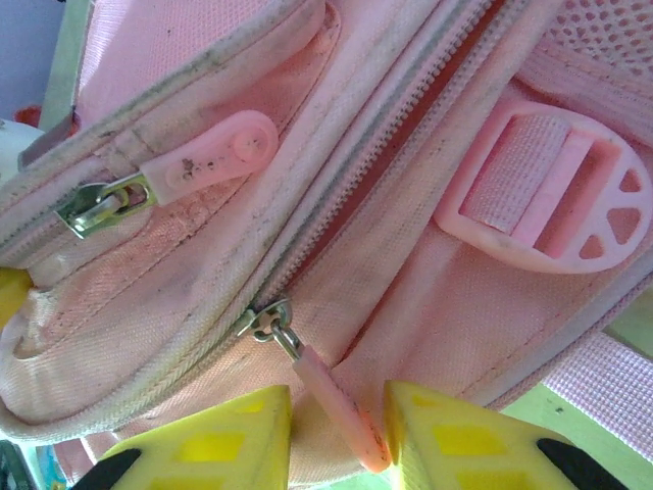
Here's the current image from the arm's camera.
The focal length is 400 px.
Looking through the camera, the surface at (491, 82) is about 3.2 inches away.
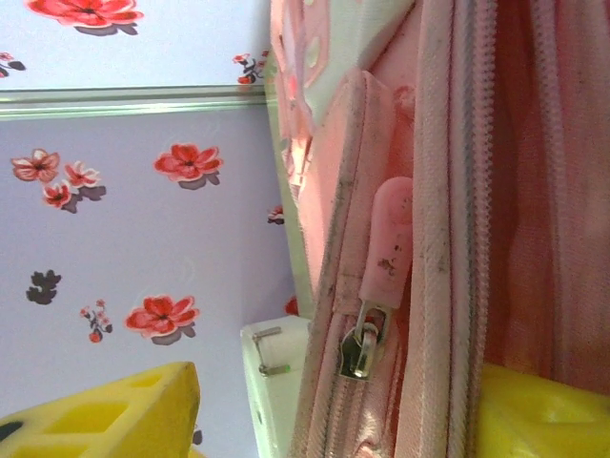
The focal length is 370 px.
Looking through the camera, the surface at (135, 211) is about 25.3 inches away.
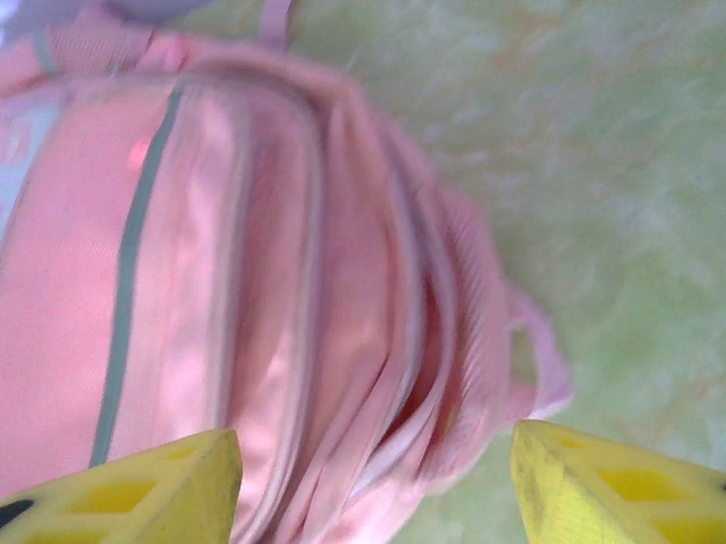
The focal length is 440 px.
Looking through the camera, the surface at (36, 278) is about 8.8 inches away.
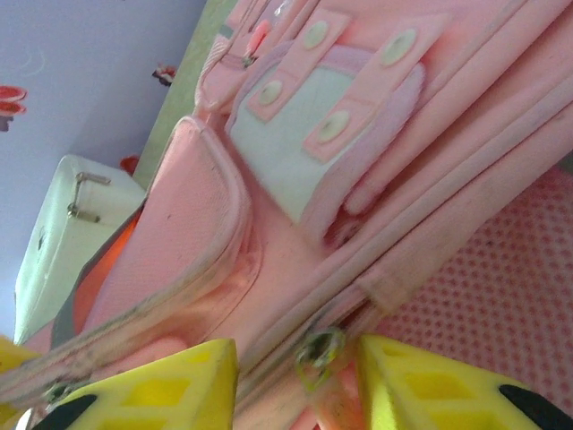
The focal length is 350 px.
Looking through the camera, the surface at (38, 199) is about 23.0 inches away.
